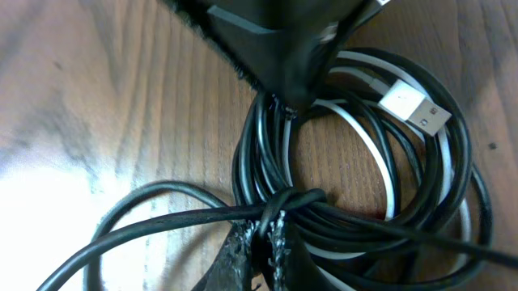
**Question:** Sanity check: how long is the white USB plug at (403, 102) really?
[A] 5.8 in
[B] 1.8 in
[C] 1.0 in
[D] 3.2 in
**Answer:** [C] 1.0 in

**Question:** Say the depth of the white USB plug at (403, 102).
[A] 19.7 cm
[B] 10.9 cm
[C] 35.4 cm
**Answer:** [B] 10.9 cm

